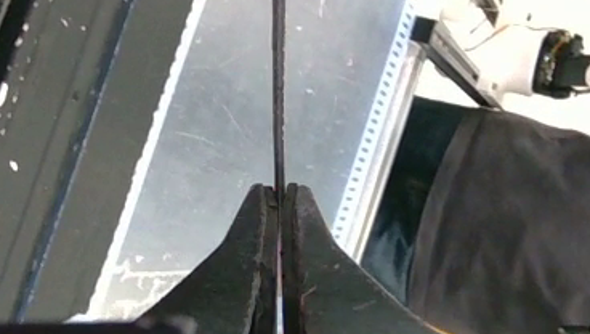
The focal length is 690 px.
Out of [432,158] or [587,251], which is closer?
[587,251]

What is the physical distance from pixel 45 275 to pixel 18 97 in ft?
0.360

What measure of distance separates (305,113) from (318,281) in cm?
53.3

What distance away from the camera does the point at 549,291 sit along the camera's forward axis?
35.26 inches

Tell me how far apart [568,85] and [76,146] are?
0.761 meters

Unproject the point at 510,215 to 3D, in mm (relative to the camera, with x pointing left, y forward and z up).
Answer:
(-283, 929, -62)

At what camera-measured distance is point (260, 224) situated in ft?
0.362

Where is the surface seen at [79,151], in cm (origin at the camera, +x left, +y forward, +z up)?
(12.2, 38.9, 0.9)

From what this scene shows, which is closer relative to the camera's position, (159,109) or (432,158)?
(159,109)

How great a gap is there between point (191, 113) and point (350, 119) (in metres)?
0.268

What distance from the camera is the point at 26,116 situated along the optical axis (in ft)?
1.151

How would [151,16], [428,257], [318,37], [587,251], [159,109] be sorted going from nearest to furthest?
[151,16], [159,109], [318,37], [587,251], [428,257]

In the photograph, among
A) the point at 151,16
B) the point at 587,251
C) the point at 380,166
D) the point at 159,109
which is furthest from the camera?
the point at 587,251

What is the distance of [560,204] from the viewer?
91.3cm

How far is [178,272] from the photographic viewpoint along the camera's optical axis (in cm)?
52.2

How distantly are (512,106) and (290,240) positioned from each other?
0.997m

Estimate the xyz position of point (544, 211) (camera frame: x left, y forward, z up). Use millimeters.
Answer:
(-323, 916, -55)

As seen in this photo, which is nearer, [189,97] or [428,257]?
[189,97]

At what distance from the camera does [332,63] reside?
2.078 ft

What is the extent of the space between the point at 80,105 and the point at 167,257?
0.518 ft

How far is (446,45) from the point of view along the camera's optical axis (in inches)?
32.24

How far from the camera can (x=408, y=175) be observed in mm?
1004

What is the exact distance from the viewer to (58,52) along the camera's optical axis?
355mm
